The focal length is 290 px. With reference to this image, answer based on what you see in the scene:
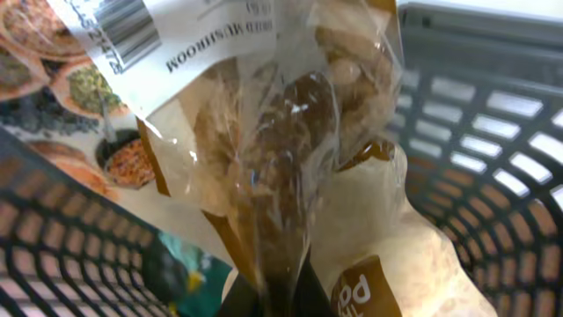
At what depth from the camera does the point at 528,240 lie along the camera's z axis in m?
0.22

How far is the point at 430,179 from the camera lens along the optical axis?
27.7 cm

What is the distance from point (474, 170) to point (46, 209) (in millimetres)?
387

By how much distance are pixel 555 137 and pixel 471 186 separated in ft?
0.27

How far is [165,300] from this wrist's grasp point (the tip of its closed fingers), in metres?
0.30

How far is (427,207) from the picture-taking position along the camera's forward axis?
313 mm

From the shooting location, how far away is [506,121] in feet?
0.62

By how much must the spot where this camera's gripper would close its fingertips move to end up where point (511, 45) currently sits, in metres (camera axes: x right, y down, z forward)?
(0.130, -0.097, 0.063)

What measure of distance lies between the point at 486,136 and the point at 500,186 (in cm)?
5.4

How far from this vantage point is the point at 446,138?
0.753ft

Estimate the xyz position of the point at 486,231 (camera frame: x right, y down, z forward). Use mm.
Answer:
(194, 69, 265)

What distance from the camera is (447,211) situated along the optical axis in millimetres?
299

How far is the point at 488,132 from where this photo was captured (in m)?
0.20

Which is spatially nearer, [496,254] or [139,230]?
[496,254]

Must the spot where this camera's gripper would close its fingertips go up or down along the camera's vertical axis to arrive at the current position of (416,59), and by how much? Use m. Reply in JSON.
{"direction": "up", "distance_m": 0.101}

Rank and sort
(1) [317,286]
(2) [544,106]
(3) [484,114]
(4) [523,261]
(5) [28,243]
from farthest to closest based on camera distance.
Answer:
(5) [28,243] > (4) [523,261] > (3) [484,114] > (2) [544,106] > (1) [317,286]

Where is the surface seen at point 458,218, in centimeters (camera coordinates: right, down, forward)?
(18.5, 6.3, 29.2)

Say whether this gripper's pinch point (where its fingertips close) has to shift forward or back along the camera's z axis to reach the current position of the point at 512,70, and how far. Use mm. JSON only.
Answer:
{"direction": "forward", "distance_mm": 71}

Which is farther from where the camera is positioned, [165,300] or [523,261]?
[165,300]

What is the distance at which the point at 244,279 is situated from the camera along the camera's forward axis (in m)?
0.07

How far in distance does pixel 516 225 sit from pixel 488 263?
0.05 metres

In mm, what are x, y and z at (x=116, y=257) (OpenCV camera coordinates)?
(-190, 117, 332)

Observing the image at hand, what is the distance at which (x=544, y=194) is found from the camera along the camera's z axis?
204 millimetres

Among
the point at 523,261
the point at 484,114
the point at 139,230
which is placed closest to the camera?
the point at 484,114

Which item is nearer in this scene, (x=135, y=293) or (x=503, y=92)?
(x=503, y=92)

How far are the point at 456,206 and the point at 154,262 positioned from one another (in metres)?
0.36

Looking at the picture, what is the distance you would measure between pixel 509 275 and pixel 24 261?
1.307 ft
